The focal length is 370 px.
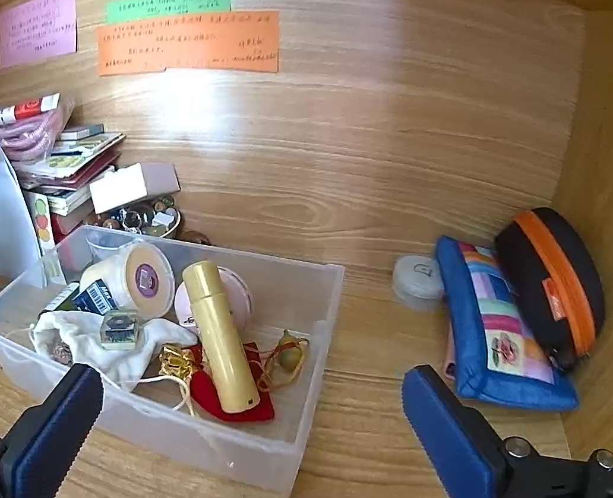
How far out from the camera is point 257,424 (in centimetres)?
24.0

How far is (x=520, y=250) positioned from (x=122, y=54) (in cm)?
44.8

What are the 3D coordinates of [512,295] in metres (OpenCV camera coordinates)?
(0.189, 0.039, 0.294)

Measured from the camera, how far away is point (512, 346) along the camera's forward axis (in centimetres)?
24.9

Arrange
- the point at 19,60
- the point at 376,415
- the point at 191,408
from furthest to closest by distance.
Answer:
the point at 19,60, the point at 376,415, the point at 191,408

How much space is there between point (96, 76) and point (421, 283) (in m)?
0.429

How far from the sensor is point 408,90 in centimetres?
32.4

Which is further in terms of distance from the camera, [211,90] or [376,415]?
[211,90]

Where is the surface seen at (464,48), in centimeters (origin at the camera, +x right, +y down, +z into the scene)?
(15.8, -19.1, 29.3)

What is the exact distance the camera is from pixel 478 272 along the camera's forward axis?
31.8 cm

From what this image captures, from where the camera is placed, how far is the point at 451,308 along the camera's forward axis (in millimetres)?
311

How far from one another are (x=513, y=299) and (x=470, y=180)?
13.4 centimetres

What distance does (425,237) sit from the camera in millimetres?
398

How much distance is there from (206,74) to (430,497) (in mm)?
419

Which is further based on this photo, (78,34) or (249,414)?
(78,34)

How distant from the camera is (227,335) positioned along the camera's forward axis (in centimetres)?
22.6

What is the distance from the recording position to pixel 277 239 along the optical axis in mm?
422

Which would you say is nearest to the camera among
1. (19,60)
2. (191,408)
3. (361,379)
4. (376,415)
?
(191,408)

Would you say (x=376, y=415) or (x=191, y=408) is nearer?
(x=191, y=408)

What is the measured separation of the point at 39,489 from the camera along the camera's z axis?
0.050 meters

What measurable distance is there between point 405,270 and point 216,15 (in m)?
0.326

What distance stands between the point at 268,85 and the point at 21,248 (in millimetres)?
324

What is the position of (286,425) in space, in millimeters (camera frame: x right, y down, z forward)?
(-11, 126, 241)
